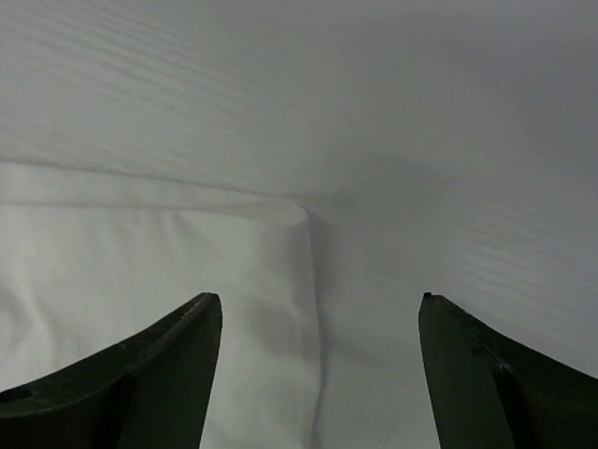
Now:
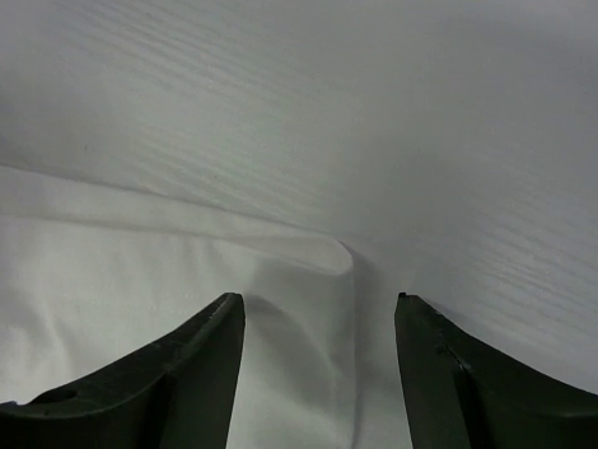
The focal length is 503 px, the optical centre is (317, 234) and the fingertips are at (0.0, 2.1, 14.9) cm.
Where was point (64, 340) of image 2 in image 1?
[45, 318]
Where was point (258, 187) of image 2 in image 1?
[219, 159]
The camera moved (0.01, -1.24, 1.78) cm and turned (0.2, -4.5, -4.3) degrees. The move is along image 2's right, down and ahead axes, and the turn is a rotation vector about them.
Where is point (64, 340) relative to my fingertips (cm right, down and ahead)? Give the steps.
In image 1: (45, 318)
Lens distortion: small
With the camera's turn undone = (45, 318) rotated by (-0.2, 4.5, 4.3) degrees = (89, 298)
Parallax in y = 298 - 340 = -42 px
Pixels from centre = 298 - 234 = 64 px
Depth = (focal length · move down - pixels from centre · move ahead) / parallax = (503 · (-1.24) - 64 · 1.78) / (-42) = (-623.72 - 113.92) / (-42) = -737.64 / (-42) = 17.6 cm
Right of the camera = (x - centre x) · depth / focal length = (64 - 317) · 17.6 / 503 = -8.9 cm
Down from the camera = (y - centre y) · depth / focal length = (340 - 234) · 17.6 / 503 = 3.7 cm
From the fingertips = (right, down, depth) - fingertips = (-8.9, 3.7, 17.6) - (0.0, 2.1, 14.9) = (-8.9, 1.6, 2.7) cm
Would the fingertips close on that exact spot? no
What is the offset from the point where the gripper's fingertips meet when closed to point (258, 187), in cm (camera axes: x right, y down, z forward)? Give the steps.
In image 1: (219, 159)
Lens distortion: small
With the camera's turn undone = (219, 159) rotated by (-0.2, 4.5, 4.3) degrees = (265, 156)
Parallax in y = 156 - 187 = -31 px
Pixels from centre = 156 - 234 = -78 px
Depth = (focal length · move down - pixels from centre · move ahead) / parallax = (503 · (-1.24) - (-78) · 1.78) / (-31) = (-623.72 - (-138.84)) / (-31) = -484.88 / (-31) = 15.6 cm
Right of the camera = (x - centre x) · depth / focal length = (258 - 317) · 15.6 / 503 = -1.8 cm
Down from the camera = (y - centre y) · depth / focal length = (187 - 234) · 15.6 / 503 = -1.5 cm
From the fingertips = (right, down, depth) - fingertips = (-1.8, -1.5, 15.6) - (0.0, 2.1, 14.9) = (-1.8, -3.6, 0.7) cm
Would the fingertips close on that exact spot? no
